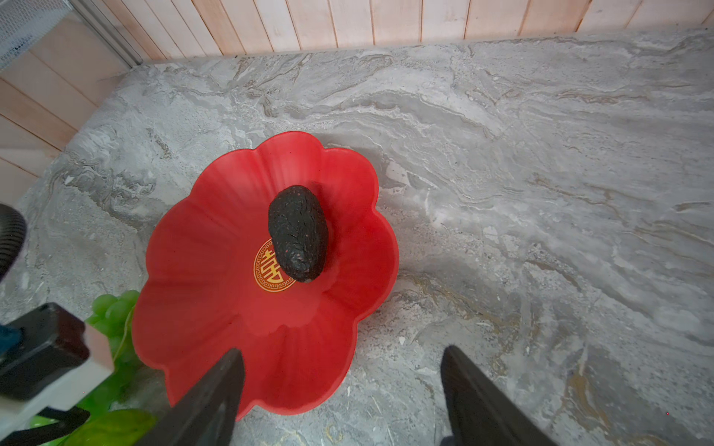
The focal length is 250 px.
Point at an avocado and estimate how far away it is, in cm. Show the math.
Pixel: (298, 233)
Edge pixels: (287, 187), (311, 281)
Size in pixels = sqrt((311 - 287)^2 + (281 - 187)^2) = 97 px
Physical size: about 8.6 cm
Depth = focal length * physical size / size in pixels = 250 * 8.6 / 97 = 22.2 cm
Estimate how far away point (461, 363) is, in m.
0.08
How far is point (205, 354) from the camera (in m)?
0.22
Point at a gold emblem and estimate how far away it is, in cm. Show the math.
Pixel: (266, 272)
Edge pixels: (258, 252), (282, 291)
Size in pixels = sqrt((282 - 258)^2 + (291 - 252)^2) = 46 px
Physical size: about 5.2 cm
Depth = focal length * physical size / size in pixels = 250 * 5.2 / 46 = 28.3 cm
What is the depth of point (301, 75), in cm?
41.1
